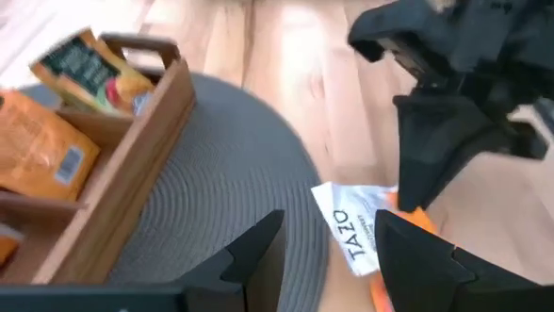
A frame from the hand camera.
Input: Which way is the wooden tray seen at <78, 232> from the gripper, left or right?
Output: left
Input: how about the wooden tray seen at <78, 232>, up or down from the tool axis in the gripper cam?
Output: down
